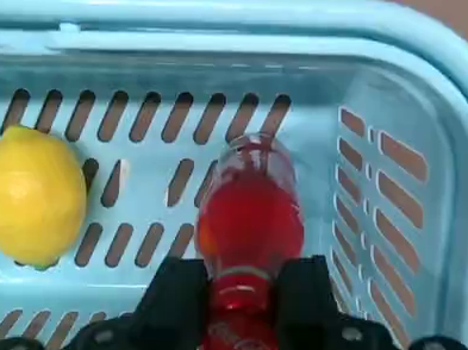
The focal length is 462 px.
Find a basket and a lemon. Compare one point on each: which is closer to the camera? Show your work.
Basket: at (248, 6), depth ≈ 12.6 cm
Lemon: at (30, 194), depth ≈ 26.2 cm
Comparison: 12.6 < 26.2
Answer: basket
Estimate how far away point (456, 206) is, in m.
0.15
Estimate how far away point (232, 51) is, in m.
0.14
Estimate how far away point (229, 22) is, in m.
0.13
